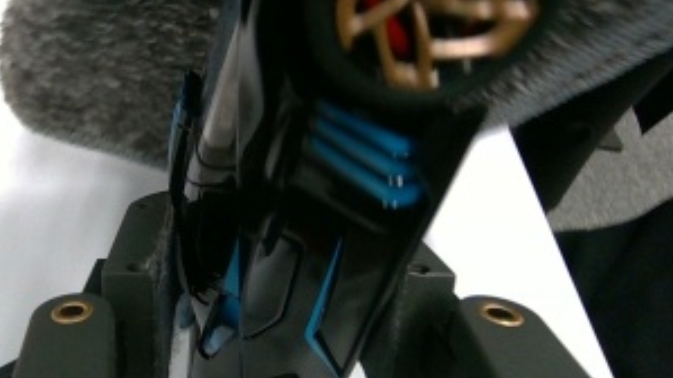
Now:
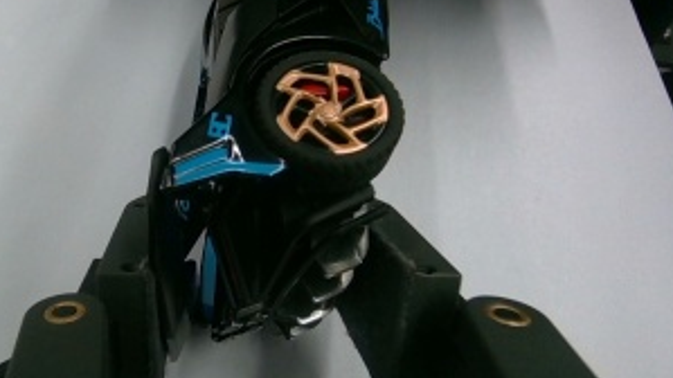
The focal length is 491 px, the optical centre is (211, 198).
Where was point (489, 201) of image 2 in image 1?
out of view
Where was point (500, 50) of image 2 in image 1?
hidden
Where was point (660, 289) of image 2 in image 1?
out of view
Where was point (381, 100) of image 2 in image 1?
moved
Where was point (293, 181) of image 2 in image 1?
on the gripper
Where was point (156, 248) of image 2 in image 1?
on the gripper
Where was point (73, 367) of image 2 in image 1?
on the gripper
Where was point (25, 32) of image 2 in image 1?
out of view
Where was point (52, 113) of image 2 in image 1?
out of view
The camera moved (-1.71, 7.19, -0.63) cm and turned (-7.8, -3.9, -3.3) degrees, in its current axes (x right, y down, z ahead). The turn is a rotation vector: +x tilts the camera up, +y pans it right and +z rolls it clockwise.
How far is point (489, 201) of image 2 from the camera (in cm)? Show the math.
Same point in image 1: out of view, so can't triangulate
Depth by eye ~ 14.1 cm
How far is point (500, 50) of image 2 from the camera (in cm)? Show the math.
Same point in image 1: hidden, so can't triangulate
Depth by eye ~ 17.2 cm
